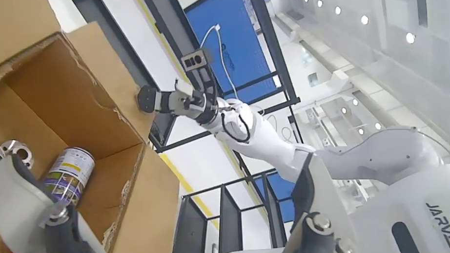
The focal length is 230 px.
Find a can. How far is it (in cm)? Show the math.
Pixel: (67, 179)
Opposite edges: (52, 165), (86, 182)
Size in pixels = sqrt((86 - 52)^2 + (182 - 165)^2) = 38 px
True size: about 6.3 cm
Distance from the camera = focal length * true size / size in pixels = 230 * 6.3 / 38 = 38.1 cm
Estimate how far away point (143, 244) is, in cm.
34.5
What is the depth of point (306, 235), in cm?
7.4
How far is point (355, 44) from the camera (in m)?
5.038
